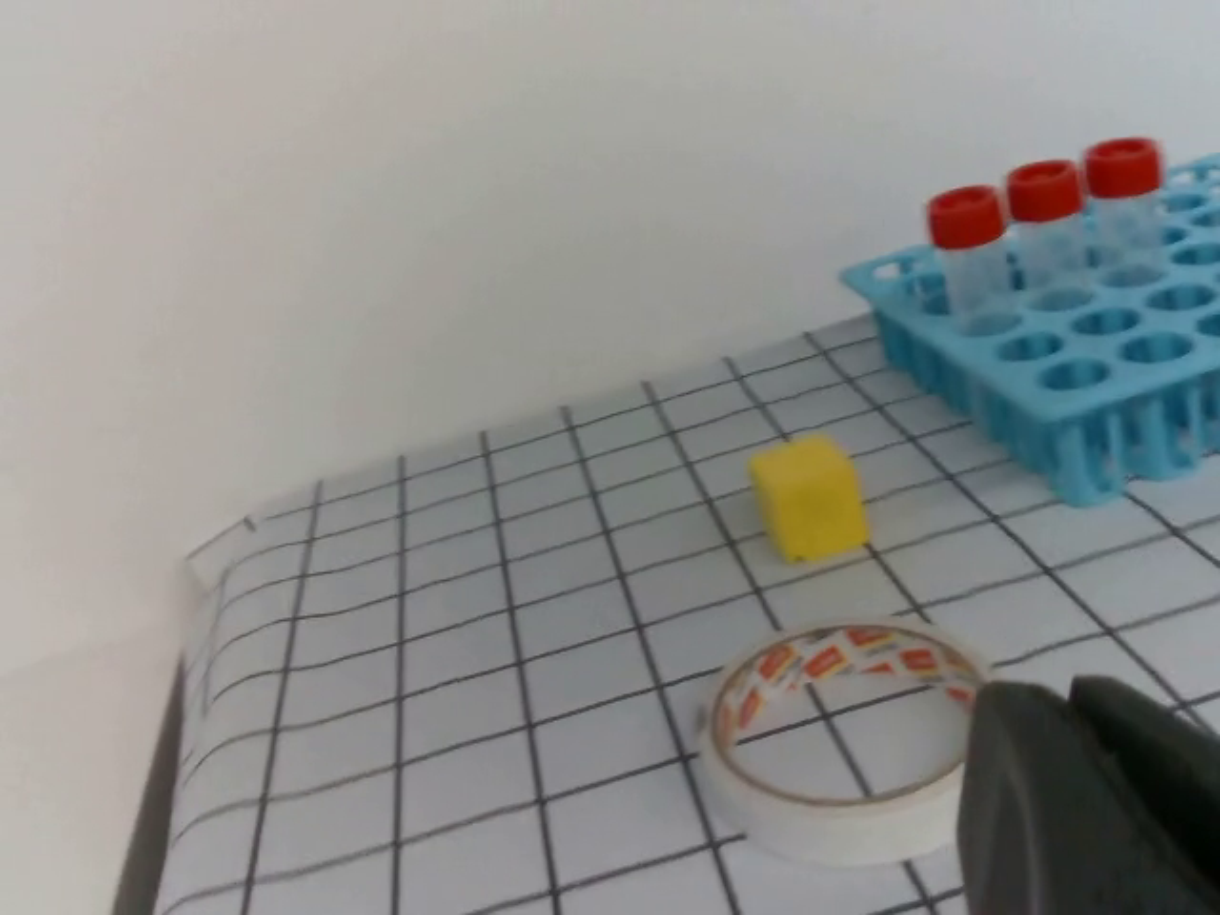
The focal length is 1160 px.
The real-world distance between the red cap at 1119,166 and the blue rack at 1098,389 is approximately 4.3in.
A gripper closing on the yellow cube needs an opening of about 1.6in.
